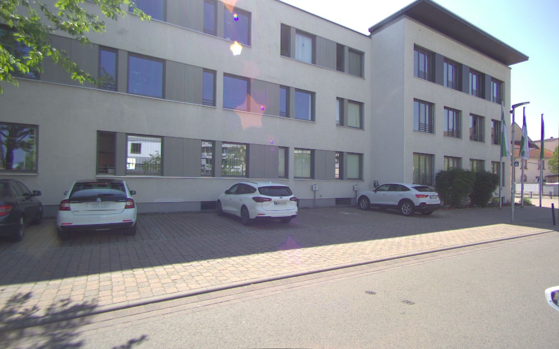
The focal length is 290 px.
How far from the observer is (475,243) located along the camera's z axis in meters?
7.65

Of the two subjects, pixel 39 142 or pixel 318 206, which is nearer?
pixel 39 142

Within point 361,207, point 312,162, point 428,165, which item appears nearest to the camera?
point 361,207

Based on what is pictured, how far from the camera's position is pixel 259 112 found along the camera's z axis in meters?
15.0

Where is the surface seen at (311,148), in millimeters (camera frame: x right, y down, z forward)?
(1755, -1587, 17055)

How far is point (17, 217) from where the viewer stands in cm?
670

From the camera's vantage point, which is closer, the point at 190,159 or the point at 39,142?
the point at 39,142

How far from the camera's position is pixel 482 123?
2239 centimetres

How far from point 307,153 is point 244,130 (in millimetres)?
4430

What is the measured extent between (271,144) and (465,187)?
11992 millimetres

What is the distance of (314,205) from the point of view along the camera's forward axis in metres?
16.1

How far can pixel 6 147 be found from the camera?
621 inches

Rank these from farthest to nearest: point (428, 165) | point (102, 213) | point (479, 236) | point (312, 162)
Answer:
point (428, 165) > point (312, 162) > point (479, 236) > point (102, 213)

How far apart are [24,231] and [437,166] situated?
20713mm

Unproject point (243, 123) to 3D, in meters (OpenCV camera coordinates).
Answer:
(-1.94, -2.61, 14.54)

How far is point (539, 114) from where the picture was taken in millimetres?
22606

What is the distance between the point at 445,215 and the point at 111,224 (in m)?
13.4

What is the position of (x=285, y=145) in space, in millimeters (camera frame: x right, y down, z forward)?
(231, -1655, 16080)

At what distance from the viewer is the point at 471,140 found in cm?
2148

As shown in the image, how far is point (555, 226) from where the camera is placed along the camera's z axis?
436 inches

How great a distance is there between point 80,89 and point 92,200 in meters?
6.49

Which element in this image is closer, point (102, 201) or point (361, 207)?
point (102, 201)

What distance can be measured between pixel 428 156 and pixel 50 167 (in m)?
20.2
